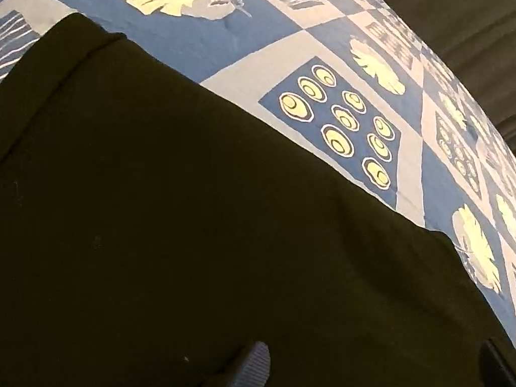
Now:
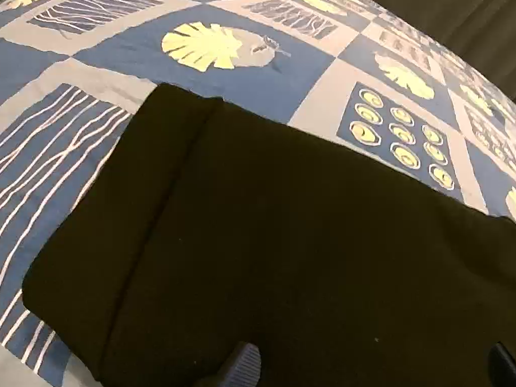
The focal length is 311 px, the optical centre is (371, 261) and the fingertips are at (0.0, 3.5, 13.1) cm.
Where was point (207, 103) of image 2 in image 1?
[104, 37]
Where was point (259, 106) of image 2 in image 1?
[183, 57]
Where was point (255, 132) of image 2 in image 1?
[145, 79]
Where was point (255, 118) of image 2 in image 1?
[152, 63]
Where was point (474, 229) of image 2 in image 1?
[392, 237]
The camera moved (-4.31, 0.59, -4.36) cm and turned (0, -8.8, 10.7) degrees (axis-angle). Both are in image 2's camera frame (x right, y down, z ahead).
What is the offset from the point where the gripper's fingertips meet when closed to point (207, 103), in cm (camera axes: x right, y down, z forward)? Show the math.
In image 1: (104, 37)
Lens distortion: too large to triangulate
Depth by eye ≈ 13.7 cm
Right of the camera ≈ -9.0 cm
Down from the camera ≈ -8.7 cm
From the fingertips = (right, down, depth) - fingertips = (-9.0, -8.7, 13.7) - (0.0, 3.5, 13.1) = (-9.0, -12.2, 0.6) cm
Would the fingertips close on that exact spot? no
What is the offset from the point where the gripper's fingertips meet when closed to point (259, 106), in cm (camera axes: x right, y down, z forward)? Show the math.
In image 1: (183, 57)
Lens distortion: too large to triangulate
Depth by eye ≈ 22.3 cm
Right of the camera ≈ -9.3 cm
Down from the camera ≈ -12.9 cm
From the fingertips = (right, down, depth) - fingertips = (-9.3, -12.9, 22.3) - (0.0, 3.5, 13.1) = (-9.3, -16.4, 9.2) cm
Would the fingertips close on that exact spot? no
